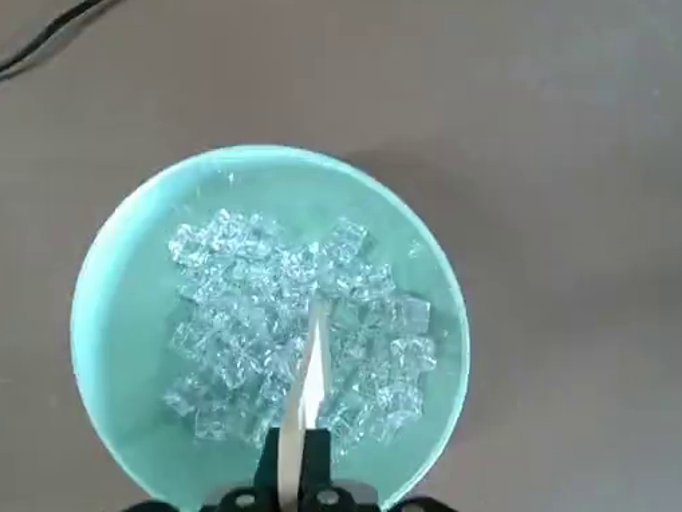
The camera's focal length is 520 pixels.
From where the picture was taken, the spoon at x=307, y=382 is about 161 mm away.
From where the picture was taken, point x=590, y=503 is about 342 mm away.
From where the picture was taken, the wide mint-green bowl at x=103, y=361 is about 267 mm away.
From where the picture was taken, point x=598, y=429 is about 336 mm away.
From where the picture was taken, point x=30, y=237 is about 357 mm away.
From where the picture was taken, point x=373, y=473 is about 265 mm away.
